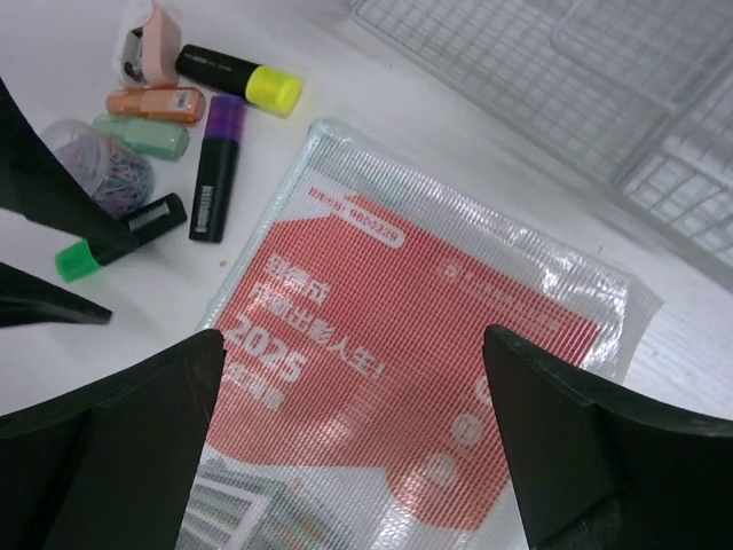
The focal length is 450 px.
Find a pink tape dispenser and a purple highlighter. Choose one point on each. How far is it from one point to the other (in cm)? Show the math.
Pink tape dispenser: at (143, 33), depth ≈ 33.4 cm
Purple highlighter: at (217, 167), depth ≈ 31.3 cm
Difference across the image ≈ 12.3 cm
Depth difference = 33.4 - 31.3 = 2.1 cm
Distance = √(difference across the image² + depth difference²) = √(12.3² + 2.1²) = 12.5 cm
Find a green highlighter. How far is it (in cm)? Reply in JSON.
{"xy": [79, 260], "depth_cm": 32.6}
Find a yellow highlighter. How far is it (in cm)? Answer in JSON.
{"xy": [235, 76], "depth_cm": 31.8}
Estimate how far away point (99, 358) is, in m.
0.33
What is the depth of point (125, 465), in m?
0.09
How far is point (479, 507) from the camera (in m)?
0.25
